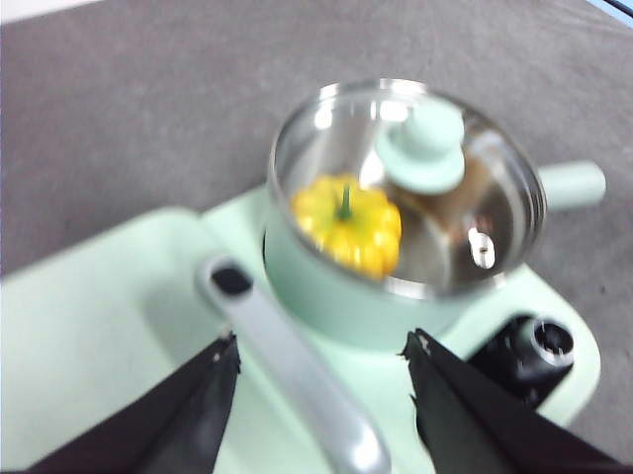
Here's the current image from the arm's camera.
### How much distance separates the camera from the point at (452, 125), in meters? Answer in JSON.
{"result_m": 0.227}

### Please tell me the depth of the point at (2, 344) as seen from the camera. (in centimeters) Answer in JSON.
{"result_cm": 22.7}

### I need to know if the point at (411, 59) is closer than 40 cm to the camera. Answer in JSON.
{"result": false}

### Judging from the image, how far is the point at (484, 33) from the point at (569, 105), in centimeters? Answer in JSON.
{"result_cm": 16.0}

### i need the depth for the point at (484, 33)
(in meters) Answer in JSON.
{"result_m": 0.631}

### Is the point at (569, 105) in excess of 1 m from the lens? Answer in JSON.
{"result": false}

